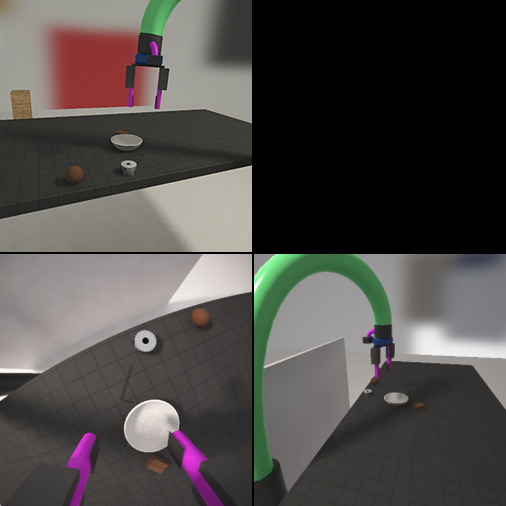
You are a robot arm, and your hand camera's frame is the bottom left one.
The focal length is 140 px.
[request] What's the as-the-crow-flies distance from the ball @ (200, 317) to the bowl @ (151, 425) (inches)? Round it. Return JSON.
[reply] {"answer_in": 9}
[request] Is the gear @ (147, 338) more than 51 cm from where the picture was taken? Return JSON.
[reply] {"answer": false}
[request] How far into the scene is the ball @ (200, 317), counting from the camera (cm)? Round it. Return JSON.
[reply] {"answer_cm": 22}
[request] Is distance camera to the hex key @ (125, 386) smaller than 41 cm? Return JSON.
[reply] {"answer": true}
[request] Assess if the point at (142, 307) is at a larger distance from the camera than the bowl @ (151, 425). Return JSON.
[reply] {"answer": true}
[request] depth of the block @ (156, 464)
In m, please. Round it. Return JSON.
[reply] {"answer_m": 0.25}
